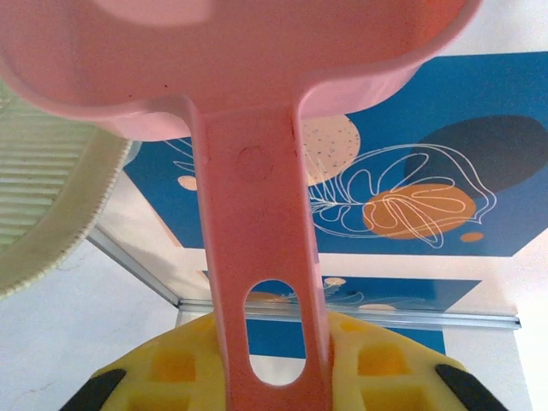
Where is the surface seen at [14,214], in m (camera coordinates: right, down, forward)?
(-0.119, 0.004, 0.153)

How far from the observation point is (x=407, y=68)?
3.14 inches

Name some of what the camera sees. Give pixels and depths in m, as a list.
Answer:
- pink dustpan (257, 214): 0.079 m
- pale yellow bin (43, 214): 0.151 m

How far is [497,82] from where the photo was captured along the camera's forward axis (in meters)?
0.304

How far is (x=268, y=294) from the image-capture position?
0.918 meters

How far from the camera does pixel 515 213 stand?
0.484m

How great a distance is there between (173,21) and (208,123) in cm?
6.2

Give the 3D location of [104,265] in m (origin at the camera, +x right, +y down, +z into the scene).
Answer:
(-0.319, 0.113, 0.629)

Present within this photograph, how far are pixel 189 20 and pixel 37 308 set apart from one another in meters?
0.518

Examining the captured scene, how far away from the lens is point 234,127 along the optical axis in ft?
0.270

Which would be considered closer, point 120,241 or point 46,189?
point 46,189

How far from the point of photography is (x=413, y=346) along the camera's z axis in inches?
2.68

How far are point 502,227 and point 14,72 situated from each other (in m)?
0.609

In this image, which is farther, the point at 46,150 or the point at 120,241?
the point at 120,241

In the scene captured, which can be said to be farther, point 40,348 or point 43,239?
point 40,348

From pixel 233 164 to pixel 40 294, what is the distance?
538mm

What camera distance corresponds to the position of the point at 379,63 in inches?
3.12

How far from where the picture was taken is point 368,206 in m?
0.497
